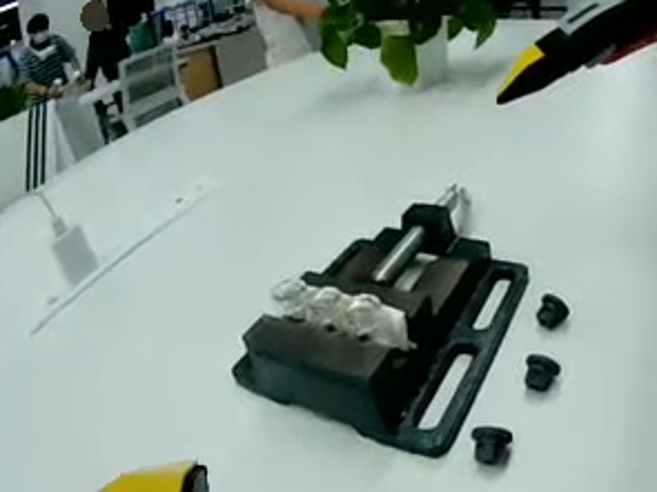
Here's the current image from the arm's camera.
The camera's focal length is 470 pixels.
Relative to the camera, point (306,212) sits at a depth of 45 cm.
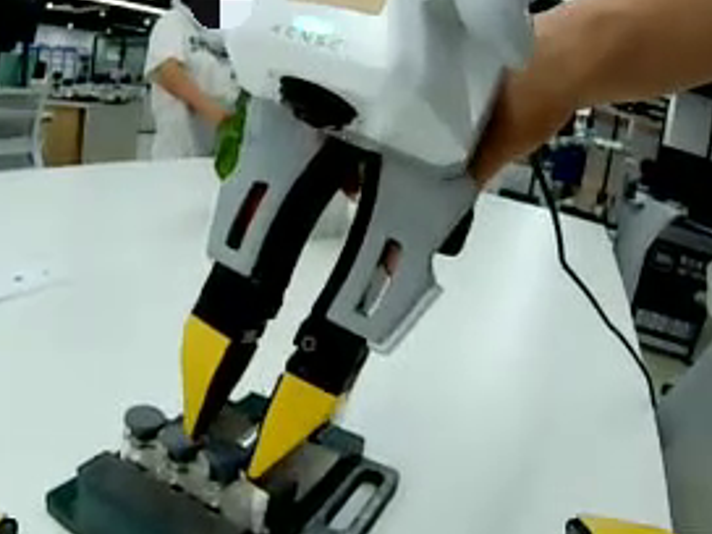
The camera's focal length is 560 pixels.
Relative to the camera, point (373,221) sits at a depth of 18 cm.
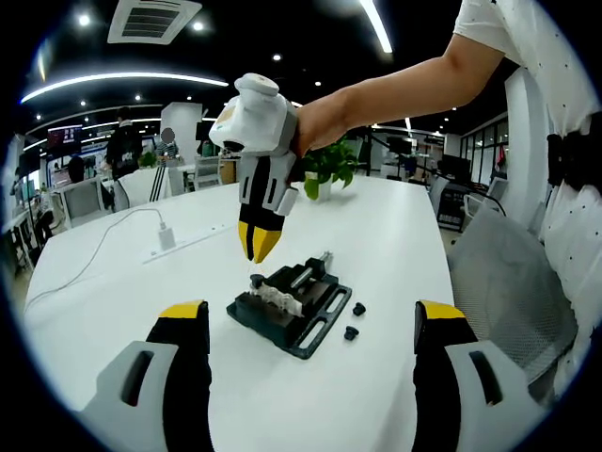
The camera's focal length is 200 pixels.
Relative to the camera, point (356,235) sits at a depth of 54 cm.
